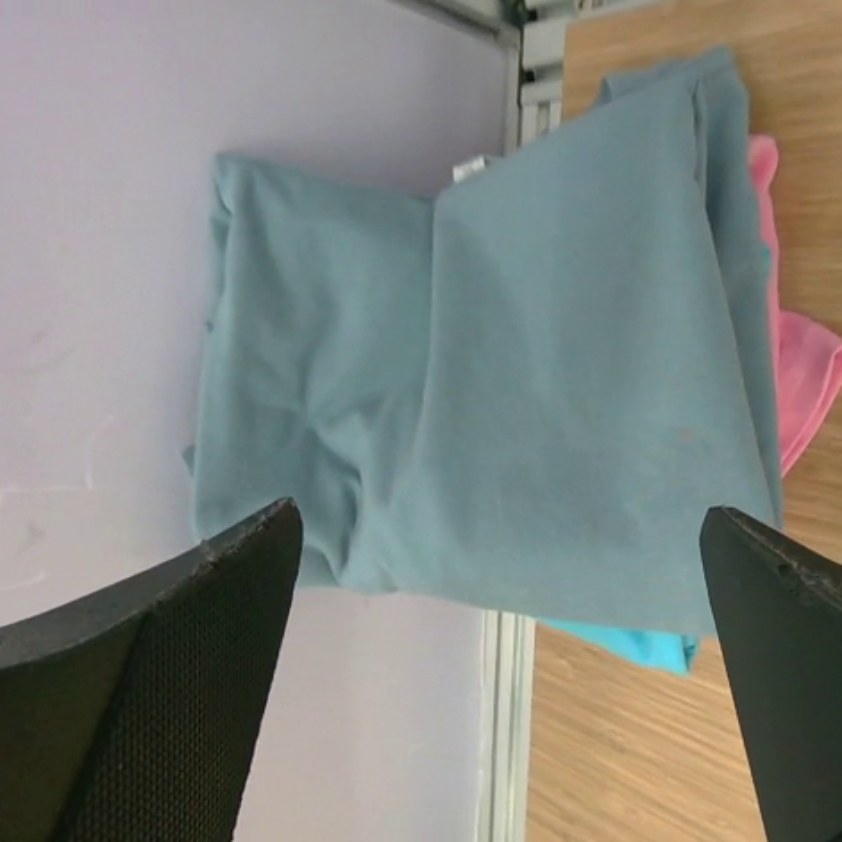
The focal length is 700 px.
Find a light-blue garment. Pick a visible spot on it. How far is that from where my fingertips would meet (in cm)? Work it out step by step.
Where the fingertips would meet: at (507, 519), depth ≈ 14.9 cm
Light-blue garment: at (499, 383), depth ≈ 26.8 cm
Ahead = object depth − fingertip depth = 26.8 − 14.9 = 11.9 cm
Right of the fingertips ≈ -0.6 cm
Down from the fingertips ≈ -3.7 cm
Distance = √(ahead² + right² + down²) = √(11.9² + (-0.6)² + (-3.7)²) = 12.5 cm
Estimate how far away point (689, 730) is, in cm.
33.3
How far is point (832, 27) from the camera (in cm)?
25.5
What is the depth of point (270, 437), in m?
0.30
